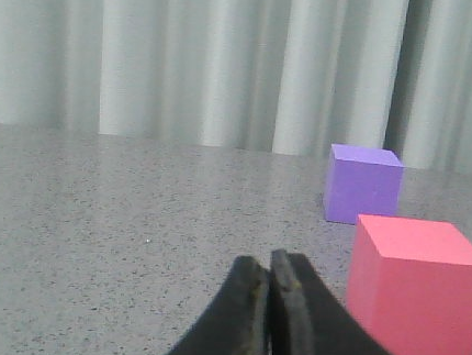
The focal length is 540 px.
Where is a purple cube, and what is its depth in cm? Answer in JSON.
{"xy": [362, 184], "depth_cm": 48.0}
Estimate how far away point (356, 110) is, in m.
0.720
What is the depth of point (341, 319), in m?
0.088
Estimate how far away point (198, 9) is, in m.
0.695
